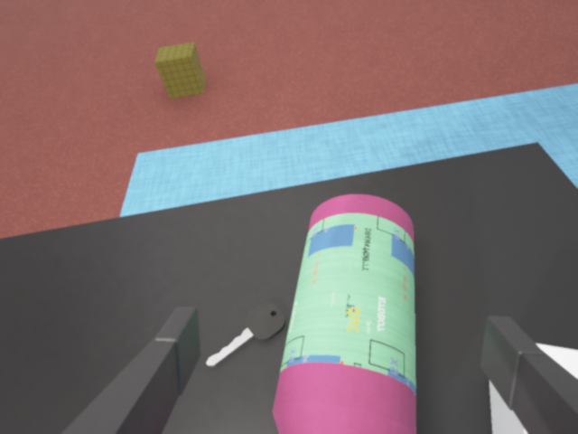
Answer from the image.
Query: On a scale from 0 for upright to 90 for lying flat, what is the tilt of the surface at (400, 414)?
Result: 41°.
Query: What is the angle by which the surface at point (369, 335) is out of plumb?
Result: 71°.
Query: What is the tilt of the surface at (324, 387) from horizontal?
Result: 11°.
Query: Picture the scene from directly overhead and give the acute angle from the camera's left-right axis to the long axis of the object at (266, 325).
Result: 37°.
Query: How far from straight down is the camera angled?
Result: 42°.
